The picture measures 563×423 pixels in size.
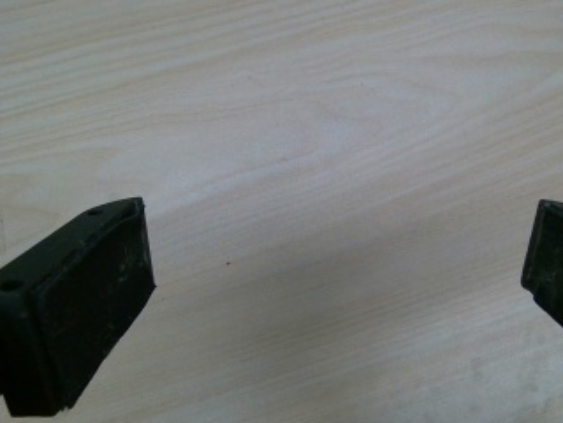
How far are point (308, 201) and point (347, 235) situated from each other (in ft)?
0.072

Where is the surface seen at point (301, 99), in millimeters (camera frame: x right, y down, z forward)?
(10, -52, 176)

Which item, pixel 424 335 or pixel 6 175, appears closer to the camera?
pixel 424 335

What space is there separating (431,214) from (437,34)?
9.1cm

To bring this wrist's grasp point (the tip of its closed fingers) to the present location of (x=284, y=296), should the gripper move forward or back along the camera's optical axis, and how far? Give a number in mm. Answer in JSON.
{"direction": "forward", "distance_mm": 45}

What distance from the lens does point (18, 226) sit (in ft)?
0.562

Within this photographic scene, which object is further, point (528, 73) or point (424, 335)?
point (528, 73)

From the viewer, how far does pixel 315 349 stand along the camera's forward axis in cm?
15.0

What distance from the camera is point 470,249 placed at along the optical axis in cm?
15.5

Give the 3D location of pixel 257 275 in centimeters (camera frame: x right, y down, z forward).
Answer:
(-0.9, 2.6, 15.9)

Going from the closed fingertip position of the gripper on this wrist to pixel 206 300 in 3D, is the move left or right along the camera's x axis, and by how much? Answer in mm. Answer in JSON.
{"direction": "left", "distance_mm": 49}

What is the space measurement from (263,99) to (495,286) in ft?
0.426

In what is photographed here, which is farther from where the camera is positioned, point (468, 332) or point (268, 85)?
point (268, 85)

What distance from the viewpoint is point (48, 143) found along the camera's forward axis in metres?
0.180

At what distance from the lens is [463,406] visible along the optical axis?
14.0 cm

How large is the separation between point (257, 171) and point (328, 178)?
31 millimetres

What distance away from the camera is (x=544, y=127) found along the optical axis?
0.165 m

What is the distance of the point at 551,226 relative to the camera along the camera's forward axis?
0.265 ft

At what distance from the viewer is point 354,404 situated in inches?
5.66

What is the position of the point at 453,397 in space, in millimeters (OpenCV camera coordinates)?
(66, 72, 142)

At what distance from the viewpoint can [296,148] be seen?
17.1 centimetres

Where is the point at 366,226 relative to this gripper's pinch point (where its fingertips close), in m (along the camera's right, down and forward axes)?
(0.018, 0.004, 0.050)

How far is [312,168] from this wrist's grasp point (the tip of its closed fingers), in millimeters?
62

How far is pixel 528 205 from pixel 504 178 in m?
0.015

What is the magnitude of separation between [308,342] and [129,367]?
7.1 cm
